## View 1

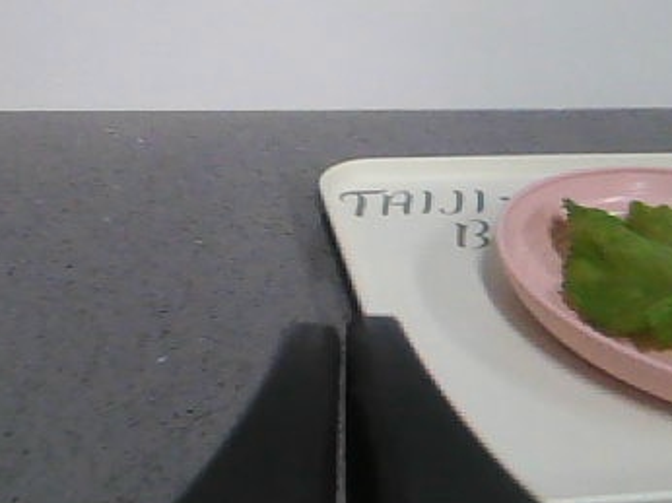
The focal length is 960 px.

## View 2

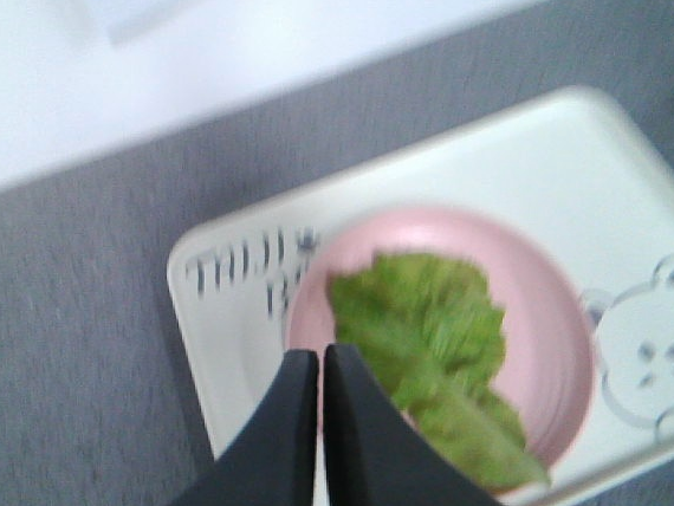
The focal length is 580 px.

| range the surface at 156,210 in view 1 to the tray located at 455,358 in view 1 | 18.5 cm |
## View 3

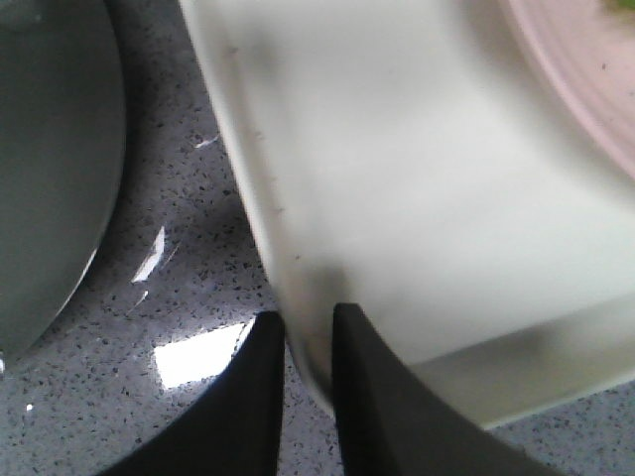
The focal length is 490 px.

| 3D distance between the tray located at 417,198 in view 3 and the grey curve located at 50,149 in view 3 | 15.7 cm |
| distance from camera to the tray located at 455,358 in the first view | 38.6 cm |
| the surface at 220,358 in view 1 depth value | 38.0 cm |
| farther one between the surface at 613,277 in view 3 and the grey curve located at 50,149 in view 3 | the grey curve located at 50,149 in view 3 |
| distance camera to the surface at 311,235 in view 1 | 47.6 cm |
